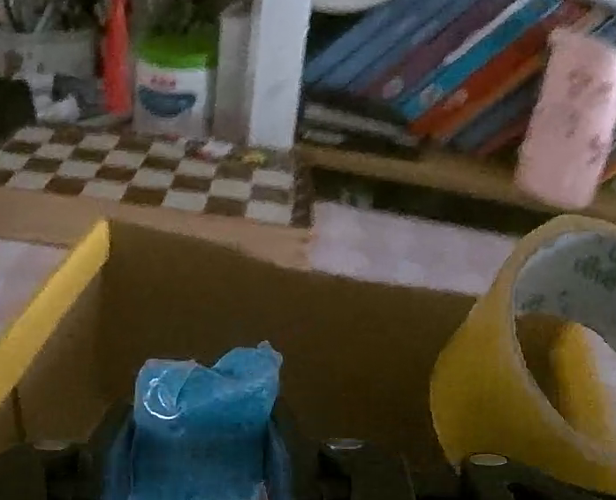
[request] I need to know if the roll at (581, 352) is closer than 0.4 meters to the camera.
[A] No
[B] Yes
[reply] [B]
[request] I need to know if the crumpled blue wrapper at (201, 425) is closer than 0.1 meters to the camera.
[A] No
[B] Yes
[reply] [A]
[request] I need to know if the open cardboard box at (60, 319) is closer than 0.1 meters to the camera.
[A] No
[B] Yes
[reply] [A]
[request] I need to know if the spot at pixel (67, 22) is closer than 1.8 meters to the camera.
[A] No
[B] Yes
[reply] [B]
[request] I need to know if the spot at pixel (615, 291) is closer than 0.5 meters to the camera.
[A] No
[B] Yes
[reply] [B]
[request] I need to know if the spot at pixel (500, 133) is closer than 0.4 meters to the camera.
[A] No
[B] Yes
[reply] [A]
